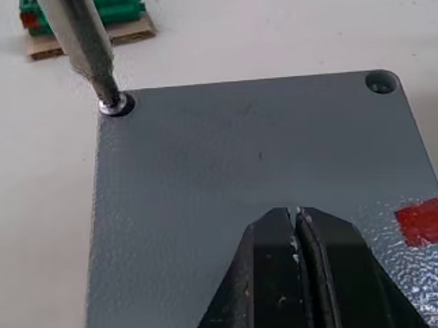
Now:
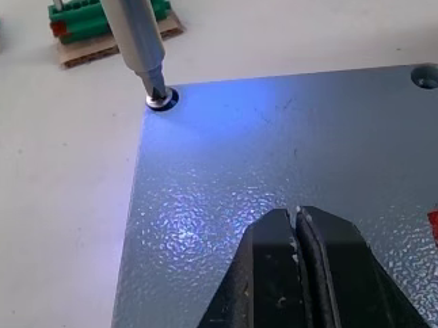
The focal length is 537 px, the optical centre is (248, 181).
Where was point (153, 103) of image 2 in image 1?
[107, 109]
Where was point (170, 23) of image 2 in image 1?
[143, 25]
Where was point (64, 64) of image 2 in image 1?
[31, 56]
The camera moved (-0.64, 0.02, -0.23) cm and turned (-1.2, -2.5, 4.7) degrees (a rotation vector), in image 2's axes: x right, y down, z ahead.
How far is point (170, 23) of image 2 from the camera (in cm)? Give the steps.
Match in image 1: (143, 25)
Lens distortion: small
Without the rotation = (143, 25) rotated by (1.2, 2.5, -4.7) degrees = (154, 22)
Disparity in x = 154 - 170 = -16 px
Pixels from centre = 154 - 248 = -94 px
Depth = (focal length · move right - pixels from centre · move ahead) / disparity = (537 · (-0.64) - (-94) · (-0.23)) / (-16) = (-343.68 - 21.62) / (-16) = -365.3 / (-16) = 22.8 cm
